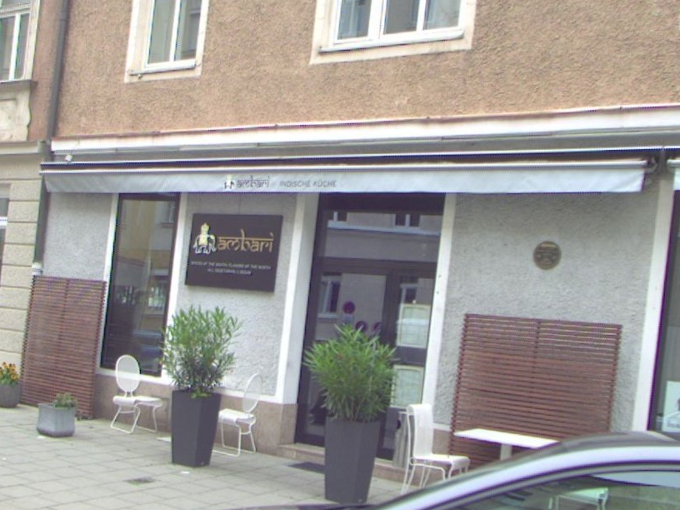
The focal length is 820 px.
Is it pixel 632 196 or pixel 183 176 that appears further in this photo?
pixel 183 176

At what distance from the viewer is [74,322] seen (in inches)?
439

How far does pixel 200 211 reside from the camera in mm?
10791

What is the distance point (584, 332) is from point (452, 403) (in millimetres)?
1543

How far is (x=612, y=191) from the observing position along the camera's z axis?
8109 mm

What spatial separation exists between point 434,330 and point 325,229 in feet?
7.02

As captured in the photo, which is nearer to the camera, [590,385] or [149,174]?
[590,385]

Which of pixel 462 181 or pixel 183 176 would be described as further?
pixel 183 176

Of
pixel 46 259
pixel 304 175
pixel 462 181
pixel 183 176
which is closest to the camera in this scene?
pixel 462 181

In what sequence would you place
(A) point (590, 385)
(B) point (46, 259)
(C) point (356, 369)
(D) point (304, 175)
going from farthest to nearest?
(B) point (46, 259) > (D) point (304, 175) > (A) point (590, 385) > (C) point (356, 369)

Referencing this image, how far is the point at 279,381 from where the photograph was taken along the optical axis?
389 inches

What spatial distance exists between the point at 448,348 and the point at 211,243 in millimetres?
3421

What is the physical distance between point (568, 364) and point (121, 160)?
6.70 meters

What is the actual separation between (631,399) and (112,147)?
7.38 m

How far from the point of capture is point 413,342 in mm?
9601

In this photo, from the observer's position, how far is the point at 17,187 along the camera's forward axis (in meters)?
12.4

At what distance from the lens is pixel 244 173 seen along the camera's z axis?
10169mm

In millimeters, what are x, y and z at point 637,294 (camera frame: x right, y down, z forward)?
(2813, 389, 8203)

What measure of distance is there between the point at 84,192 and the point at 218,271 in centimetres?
259

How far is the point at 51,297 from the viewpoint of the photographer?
1145 cm

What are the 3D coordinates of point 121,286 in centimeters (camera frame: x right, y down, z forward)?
(-313, 42, 1148)

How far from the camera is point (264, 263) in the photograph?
10108mm

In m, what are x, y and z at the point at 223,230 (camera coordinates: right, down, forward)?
(-1.52, -0.30, 10.68)
